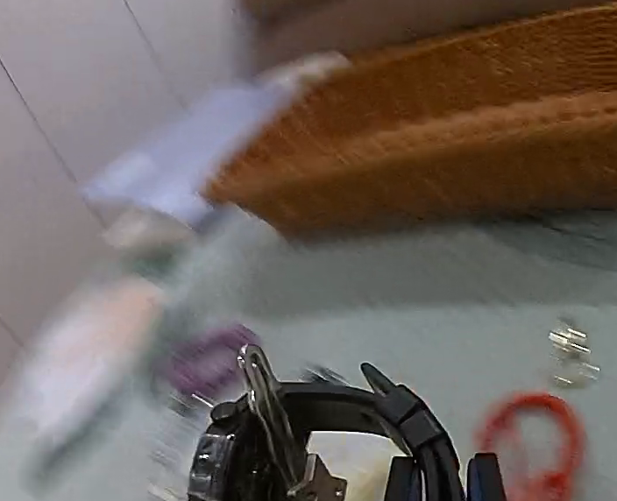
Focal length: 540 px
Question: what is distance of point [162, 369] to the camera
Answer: 13.0 inches

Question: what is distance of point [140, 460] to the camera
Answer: 10.6 inches

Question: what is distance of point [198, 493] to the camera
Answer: 4.6 inches

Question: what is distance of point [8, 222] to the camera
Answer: 44.0 inches

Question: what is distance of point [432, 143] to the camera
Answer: 9.5 inches

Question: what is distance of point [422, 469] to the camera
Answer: 4.3 inches

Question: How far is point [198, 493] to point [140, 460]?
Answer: 6.8 inches

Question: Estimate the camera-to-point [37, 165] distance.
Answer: 46.6 inches

